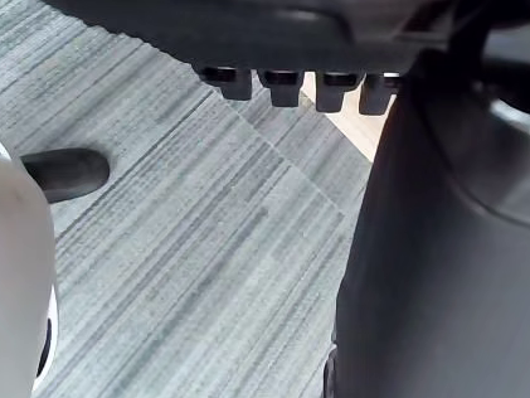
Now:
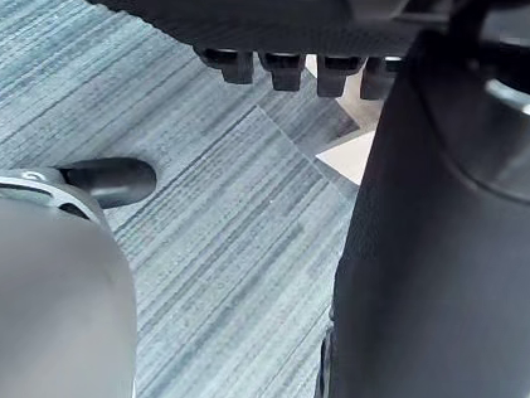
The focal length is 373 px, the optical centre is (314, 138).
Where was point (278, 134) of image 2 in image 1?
[237, 119]
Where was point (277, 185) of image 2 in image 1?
[238, 171]
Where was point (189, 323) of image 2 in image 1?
[154, 312]
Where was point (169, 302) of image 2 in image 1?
[132, 294]
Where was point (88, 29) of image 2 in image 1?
[27, 16]
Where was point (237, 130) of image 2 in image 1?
[193, 117]
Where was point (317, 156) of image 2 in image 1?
[278, 140]
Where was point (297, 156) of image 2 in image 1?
[258, 141]
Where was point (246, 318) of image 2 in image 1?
[212, 303]
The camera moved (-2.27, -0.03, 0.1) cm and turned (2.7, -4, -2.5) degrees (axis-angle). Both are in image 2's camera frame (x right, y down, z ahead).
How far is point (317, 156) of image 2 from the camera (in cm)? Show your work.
Same point in image 1: (278, 140)
Lens distortion: small
Without the rotation = (278, 140) rotated by (-2.7, 4, 2.5) degrees = (304, 157)
Shift in x = 304 − 317 = -13 px
Pixels from centre = 304 − 314 = -10 px
Depth = (focal length × move right − pixels from centre × move ahead) / shift = (373 × (-2.27) − (-10) × 0.1) / (-13) = (-846.71 − (-1)) / (-13) = -845.71 / (-13) = 65.1 cm
